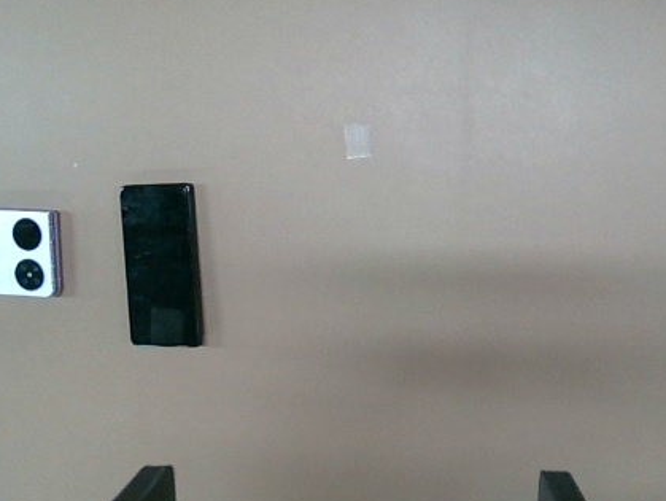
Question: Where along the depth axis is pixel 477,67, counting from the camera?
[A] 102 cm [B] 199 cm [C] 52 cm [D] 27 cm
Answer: C

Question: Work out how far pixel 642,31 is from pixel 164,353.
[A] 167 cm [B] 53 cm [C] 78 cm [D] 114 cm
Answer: B

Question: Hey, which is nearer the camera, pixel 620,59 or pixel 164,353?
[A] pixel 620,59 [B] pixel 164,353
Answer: A

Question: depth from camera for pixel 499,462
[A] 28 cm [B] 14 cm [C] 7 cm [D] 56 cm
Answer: D

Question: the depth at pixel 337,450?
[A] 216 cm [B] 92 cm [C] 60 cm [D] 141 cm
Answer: C

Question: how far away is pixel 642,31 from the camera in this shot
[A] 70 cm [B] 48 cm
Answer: B

